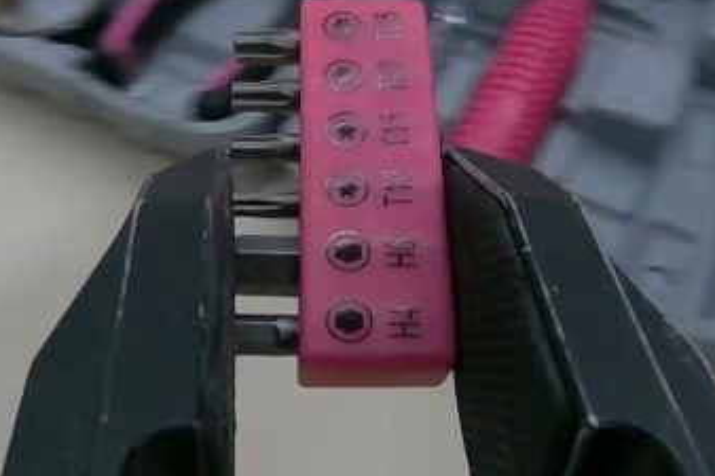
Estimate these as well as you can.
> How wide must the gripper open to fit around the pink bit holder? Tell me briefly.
A gripper closing on the pink bit holder needs an opening of about 1.6 cm.
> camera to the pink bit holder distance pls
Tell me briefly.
Seen from the camera, the pink bit holder lies at a depth of 9.1 cm.
